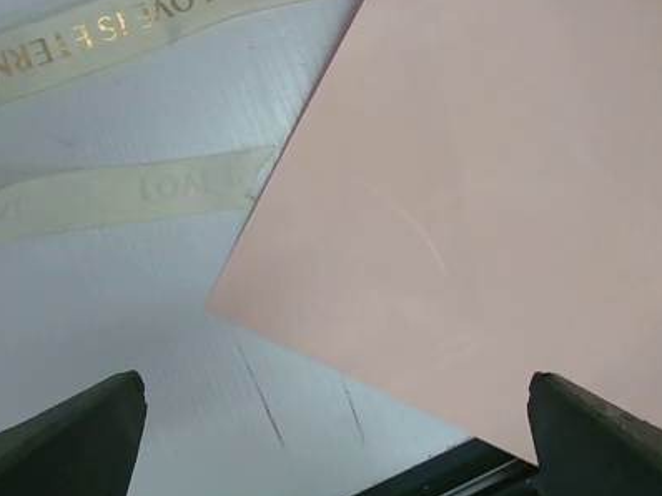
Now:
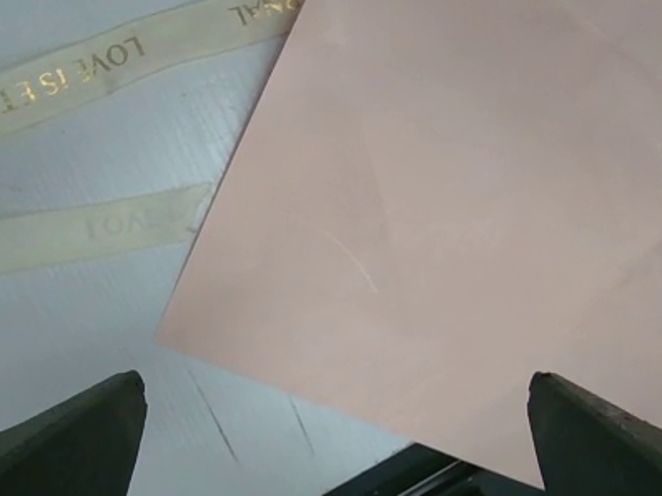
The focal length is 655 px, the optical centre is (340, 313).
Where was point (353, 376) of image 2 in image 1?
[413, 364]
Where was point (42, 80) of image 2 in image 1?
[100, 25]
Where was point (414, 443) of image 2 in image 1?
[473, 438]
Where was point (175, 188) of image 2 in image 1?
[236, 150]
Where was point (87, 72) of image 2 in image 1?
[149, 17]
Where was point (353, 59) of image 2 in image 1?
[438, 15]
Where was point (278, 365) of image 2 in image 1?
[334, 347]
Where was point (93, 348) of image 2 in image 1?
[141, 317]
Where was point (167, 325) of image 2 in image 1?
[219, 297]
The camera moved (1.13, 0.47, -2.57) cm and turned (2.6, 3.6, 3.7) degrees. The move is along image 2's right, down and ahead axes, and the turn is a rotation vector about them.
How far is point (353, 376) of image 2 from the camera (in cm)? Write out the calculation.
Match in image 1: (413, 364)
Lens distortion: small
Without the rotation = (413, 364) rotated by (-2.6, -3.6, -3.7) degrees = (376, 390)
Shift in x = 376 - 353 = 23 px
Pixels from centre = 376 - 340 = 36 px
Depth = (focal length * move right - pixels from centre * move ahead) / shift = (655 * 1.13 - 36 * (-2.57)) / 23 = (740.15 - (-92.52)) / 23 = 832.67 / 23 = 36.2 cm
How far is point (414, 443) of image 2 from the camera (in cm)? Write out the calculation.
Match in image 1: (473, 438)
Lens distortion: small
Without the rotation = (473, 438) rotated by (-2.6, -3.6, -3.7) degrees = (440, 460)
Shift in x = 440 - 414 = 26 px
Pixels from centre = 440 - 340 = 100 px
Depth = (focal length * move right - pixels from centre * move ahead) / shift = (655 * 1.13 - 100 * (-2.57)) / 26 = (740.15 - (-257)) / 26 = 997.15 / 26 = 38.4 cm
